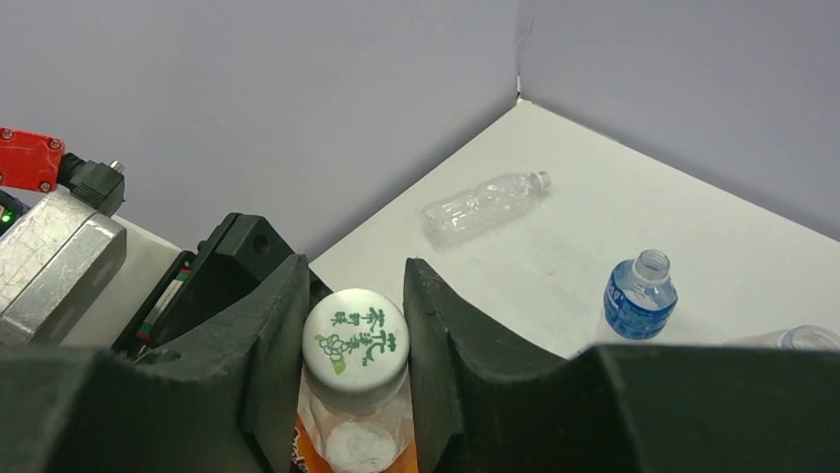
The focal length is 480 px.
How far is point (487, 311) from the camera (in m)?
0.679
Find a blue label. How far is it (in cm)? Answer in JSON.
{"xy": [634, 322], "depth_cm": 48.6}
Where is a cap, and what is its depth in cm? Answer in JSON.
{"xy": [356, 344], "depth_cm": 12.2}
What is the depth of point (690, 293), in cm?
62.8
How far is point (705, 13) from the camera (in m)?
0.597
